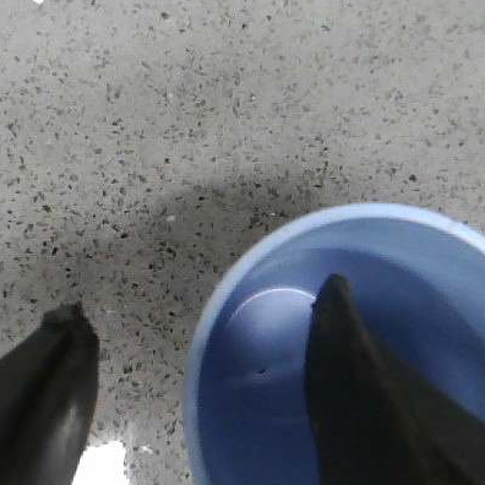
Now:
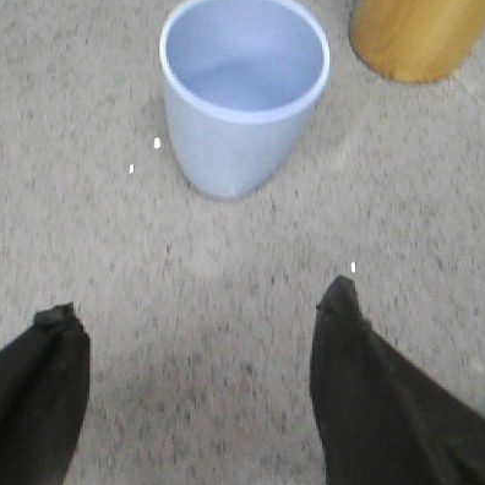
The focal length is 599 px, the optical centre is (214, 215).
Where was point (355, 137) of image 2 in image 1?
out of view
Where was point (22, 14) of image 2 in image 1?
out of view
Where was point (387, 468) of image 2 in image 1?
on the gripper
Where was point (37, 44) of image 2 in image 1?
[420, 39]
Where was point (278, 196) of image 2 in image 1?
out of view
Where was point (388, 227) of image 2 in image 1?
out of view
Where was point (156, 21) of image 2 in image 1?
out of view
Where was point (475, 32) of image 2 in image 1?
out of view
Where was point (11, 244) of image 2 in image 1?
hidden
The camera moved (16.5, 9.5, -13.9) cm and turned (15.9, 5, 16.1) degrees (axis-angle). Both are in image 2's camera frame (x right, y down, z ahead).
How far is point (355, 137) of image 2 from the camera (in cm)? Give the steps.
In image 1: out of view, so can't triangulate
Depth ≈ 38.4 cm
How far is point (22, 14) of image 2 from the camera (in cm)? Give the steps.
In image 1: out of view, so can't triangulate
Depth ≈ 41.0 cm
